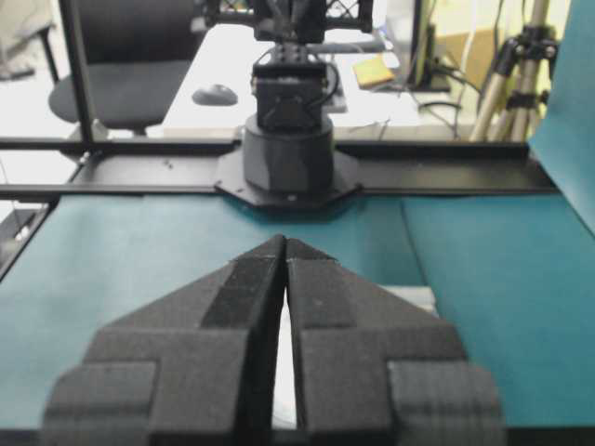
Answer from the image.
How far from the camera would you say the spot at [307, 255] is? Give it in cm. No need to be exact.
14 centimetres
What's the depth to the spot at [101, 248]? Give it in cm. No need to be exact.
68 centimetres
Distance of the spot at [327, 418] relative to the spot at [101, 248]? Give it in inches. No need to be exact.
25 inches
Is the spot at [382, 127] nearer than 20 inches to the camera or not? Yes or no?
no
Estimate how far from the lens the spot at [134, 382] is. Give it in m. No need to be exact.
0.08 metres
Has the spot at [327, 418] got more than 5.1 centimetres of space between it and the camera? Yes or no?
yes
